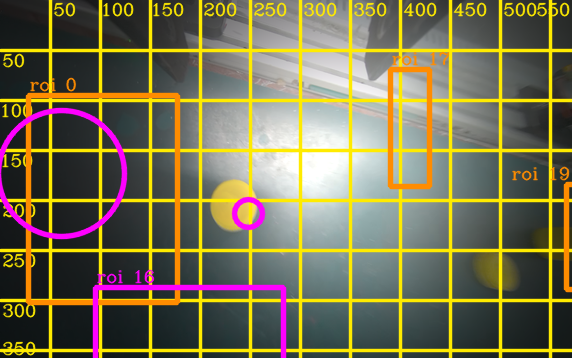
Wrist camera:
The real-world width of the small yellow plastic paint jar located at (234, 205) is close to 3.0 cm.
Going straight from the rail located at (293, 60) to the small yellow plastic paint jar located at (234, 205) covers 16.6 cm.
